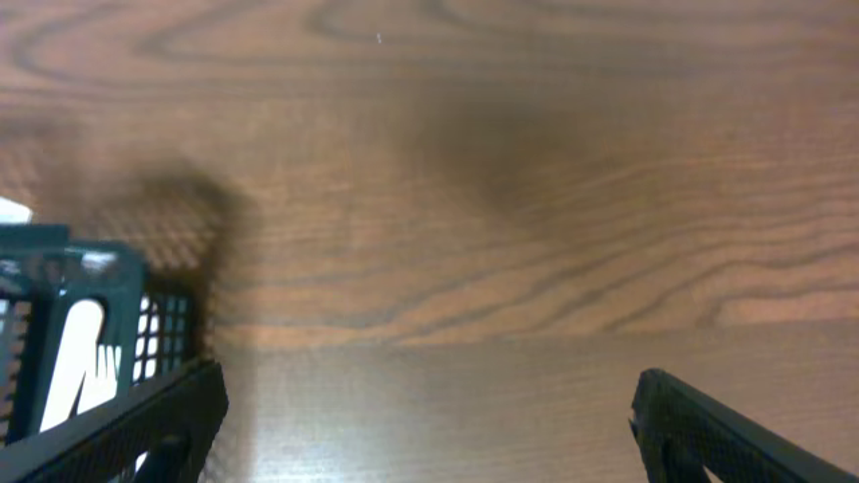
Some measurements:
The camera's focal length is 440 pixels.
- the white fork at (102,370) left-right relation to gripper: left
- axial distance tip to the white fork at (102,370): 0.152 metres
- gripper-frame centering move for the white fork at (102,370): 0.216 metres to the left, 0.128 metres down
